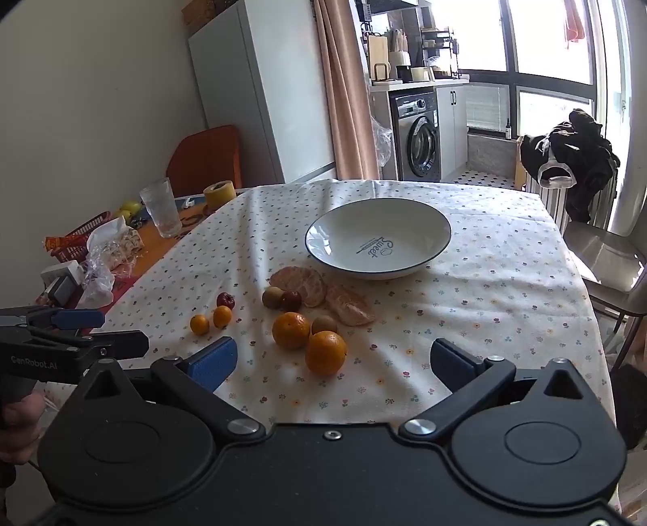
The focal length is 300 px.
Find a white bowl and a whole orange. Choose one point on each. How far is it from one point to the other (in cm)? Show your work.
White bowl: pixel (387, 238), depth: about 45.7 cm
Whole orange: pixel (326, 347), depth: about 27.0 cm
Offset across the image: about 14.8 cm
Depth offset = 45.7 - 27.0 = 18.7 cm
Total distance = sqrt(offset across the image^2 + depth offset^2) = sqrt(14.8^2 + 18.7^2) = 23.8 cm
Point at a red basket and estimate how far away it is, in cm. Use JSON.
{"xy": [77, 253], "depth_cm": 60.0}
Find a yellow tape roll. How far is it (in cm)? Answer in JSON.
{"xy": [218, 194], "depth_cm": 70.3}
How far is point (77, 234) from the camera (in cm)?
60.5
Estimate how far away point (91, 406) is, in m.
0.05
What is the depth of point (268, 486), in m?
0.04
